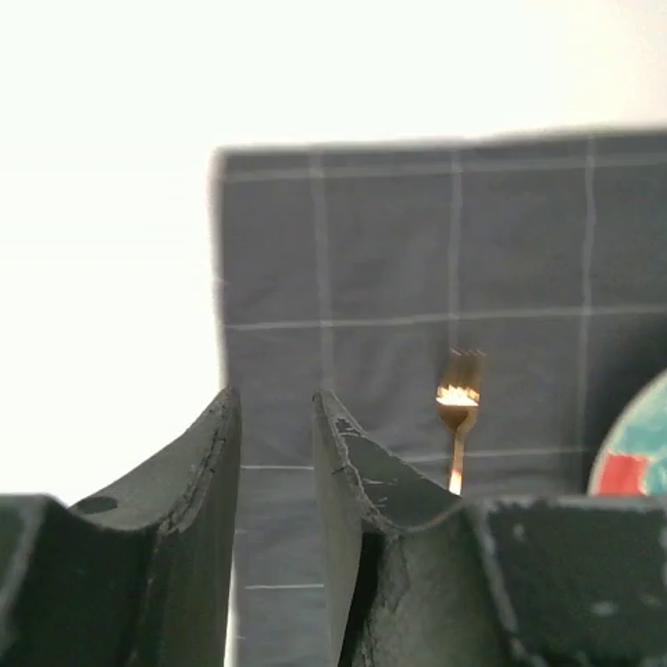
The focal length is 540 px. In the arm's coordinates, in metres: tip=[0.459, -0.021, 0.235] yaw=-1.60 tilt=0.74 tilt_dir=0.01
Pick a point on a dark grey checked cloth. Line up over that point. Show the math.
Dark grey checked cloth: pixel (564, 256)
Going straight down, the gripper lands at: (290, 317)
Error right in the picture ≈ 0.179 m
Error up in the picture ≈ 0.040 m
Picture right, in the arm's axes = (cos(yaw), sin(yaw)) = (cos(-1.60), sin(-1.60)) = (-0.029, -1.000)
Picture up, in the arm's axes = (-sin(yaw), cos(yaw)) = (1.000, -0.029)
Move = error right · picture right + error up · picture up = 0.179 · (-0.029, -1.000) + 0.040 · (1.000, -0.029) = (0.035, -0.180) m
New position = tip + move = (0.459, -0.021) + (0.035, -0.180) = (0.494, -0.201) m
Length of the move = √(0.035² + (-0.180)²) = 0.183 m
Lined up already (within 0.02 m)? 0.183 ≥ 0.02, so no
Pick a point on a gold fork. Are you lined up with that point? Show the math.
Gold fork: pixel (460, 385)
Going straight down, the gripper lands at: (290, 317)
Error right in the picture ≈ 0.114 m
Error up in the picture ≈ -0.047 m
Picture right, in the arm's axes = (cos(yaw), sin(yaw)) = (cos(-1.60), sin(-1.60)) = (-0.029, -1.000)
Picture up, in the arm's axes = (-sin(yaw), cos(yaw)) = (1.000, -0.029)
Move = error right · picture right + error up · picture up = 0.114 · (-0.029, -1.000) + (-0.047) · (1.000, -0.029) = (-0.050, -0.113) m
New position = tip + move = (0.459, -0.021) + (-0.050, -0.113) = (0.409, -0.134) m
Length of the move = √((-0.050)² + (-0.113)²) = 0.124 m
Lined up (within 0.02 m)? 0.124 ≥ 0.02, so no
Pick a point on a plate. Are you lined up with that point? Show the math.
Plate: pixel (663, 445)
Going straight down, the gripper lands at: (290, 317)
Error right in the picture ≈ 0.251 m
Error up in the picture ≈ -0.086 m
Picture right, in the arm's axes = (cos(yaw), sin(yaw)) = (cos(-1.60), sin(-1.60)) = (-0.029, -1.000)
Picture up, in the arm's axes = (-sin(yaw), cos(yaw)) = (1.000, -0.029)
Move = error right · picture right + error up · picture up = 0.251 · (-0.029, -1.000) + (-0.086) · (1.000, -0.029) = (-0.093, -0.249) m
New position = tip + move = (0.459, -0.021) + (-0.093, -0.249) = (0.366, -0.270) m
Length of the move = √((-0.093)² + (-0.249)²) = 0.266 m
Lined up (within 0.02 m)? 0.266 ≥ 0.02, so no
